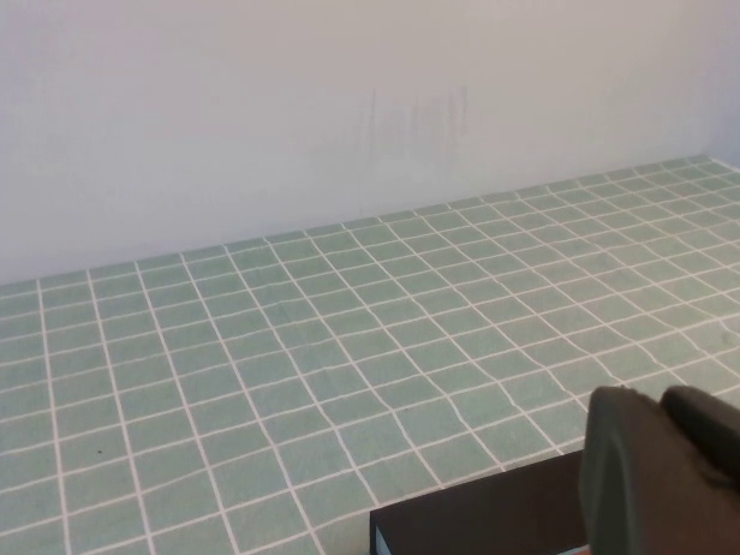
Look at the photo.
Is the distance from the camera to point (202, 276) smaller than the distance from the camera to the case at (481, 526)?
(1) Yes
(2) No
(2)
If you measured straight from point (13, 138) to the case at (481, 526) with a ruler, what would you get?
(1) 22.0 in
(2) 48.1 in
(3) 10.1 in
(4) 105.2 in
(1)
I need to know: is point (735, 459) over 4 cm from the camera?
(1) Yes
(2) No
(1)
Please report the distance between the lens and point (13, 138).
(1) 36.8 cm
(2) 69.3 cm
(2)
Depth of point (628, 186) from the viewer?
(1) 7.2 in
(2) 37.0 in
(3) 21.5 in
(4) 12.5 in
(2)
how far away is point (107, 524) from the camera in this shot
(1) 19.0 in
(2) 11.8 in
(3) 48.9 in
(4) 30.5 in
(1)
